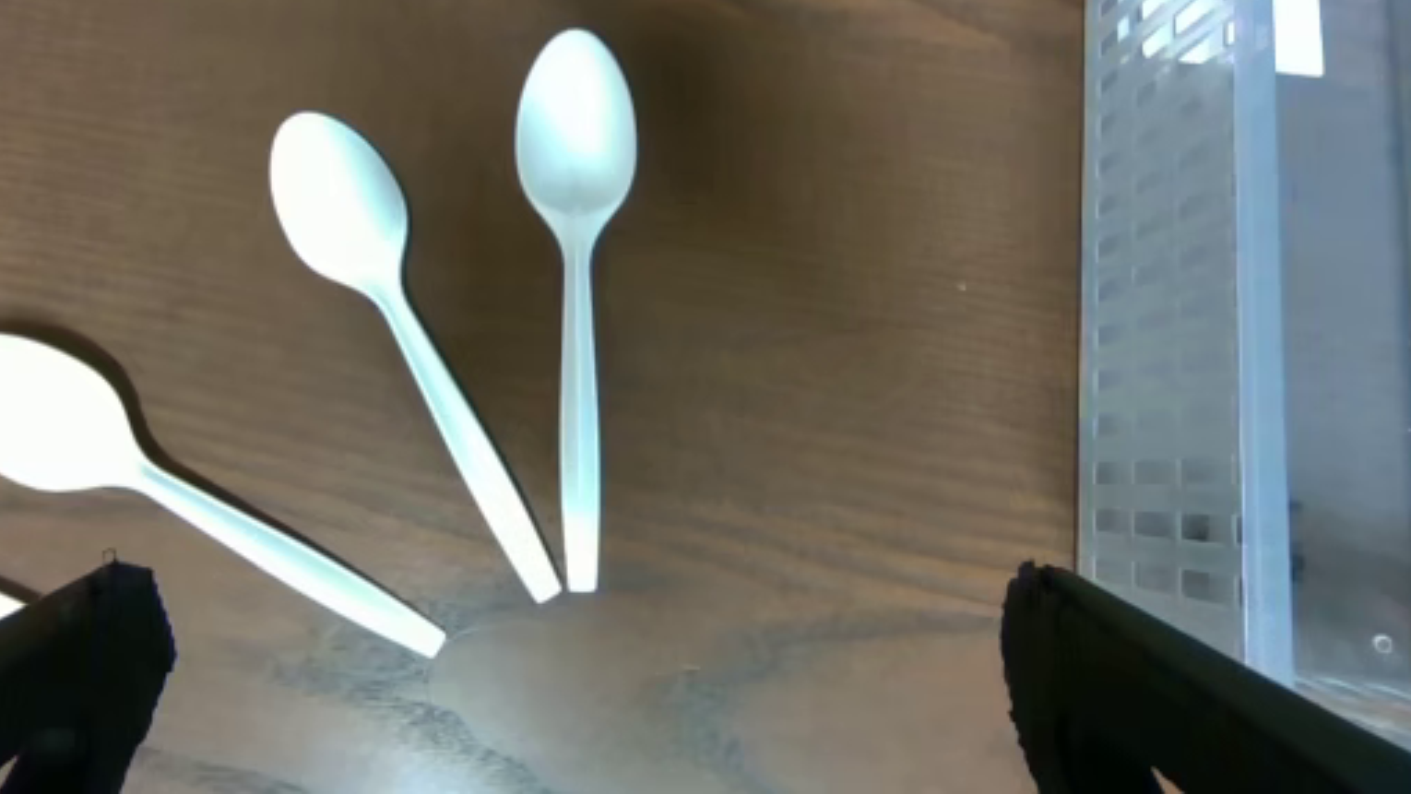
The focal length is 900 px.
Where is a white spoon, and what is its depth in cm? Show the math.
Pixel: (576, 112)
Edge pixels: (575, 31), (575, 590)
Apparent span = 590 - 31 = 559 px
True span ≈ 17.0 cm
Distance = focal length × true span / apparent span = 900 × 17.0 / 559 = 27.4 cm
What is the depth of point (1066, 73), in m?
0.30
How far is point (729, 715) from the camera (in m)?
0.26
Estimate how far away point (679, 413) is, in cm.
27.1
